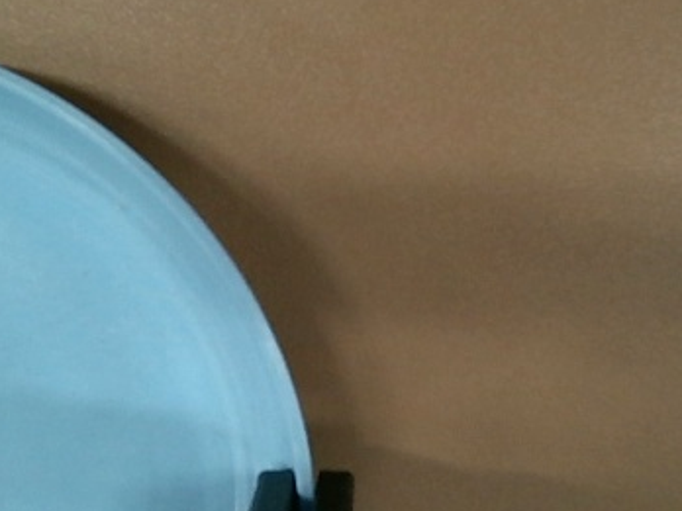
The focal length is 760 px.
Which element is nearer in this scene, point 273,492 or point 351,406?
point 273,492

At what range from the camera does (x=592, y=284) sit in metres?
0.166

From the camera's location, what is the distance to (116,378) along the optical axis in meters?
0.168

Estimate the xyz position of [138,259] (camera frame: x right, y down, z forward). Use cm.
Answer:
(-4.2, 0.1, 16.0)

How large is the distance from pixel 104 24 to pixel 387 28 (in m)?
0.058

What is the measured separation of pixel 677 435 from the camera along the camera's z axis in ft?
0.566

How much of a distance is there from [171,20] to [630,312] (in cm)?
11.7

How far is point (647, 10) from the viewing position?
156mm

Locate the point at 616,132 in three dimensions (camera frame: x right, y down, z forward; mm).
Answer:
(59, -26, 160)

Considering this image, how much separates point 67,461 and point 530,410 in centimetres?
10.5

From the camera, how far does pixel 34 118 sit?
0.483 feet

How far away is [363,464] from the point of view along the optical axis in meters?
0.174

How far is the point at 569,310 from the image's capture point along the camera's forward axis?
6.58 inches

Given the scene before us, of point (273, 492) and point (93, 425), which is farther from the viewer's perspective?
point (93, 425)

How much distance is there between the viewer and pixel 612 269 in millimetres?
166

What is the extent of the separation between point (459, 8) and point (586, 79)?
31 millimetres

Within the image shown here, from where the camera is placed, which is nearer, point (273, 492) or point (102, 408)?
point (273, 492)

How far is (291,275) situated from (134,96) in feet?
0.163

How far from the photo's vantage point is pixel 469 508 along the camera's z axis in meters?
0.175

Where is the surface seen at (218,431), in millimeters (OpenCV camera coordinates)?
(-27, 39, 168)

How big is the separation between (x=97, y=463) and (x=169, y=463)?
17 millimetres
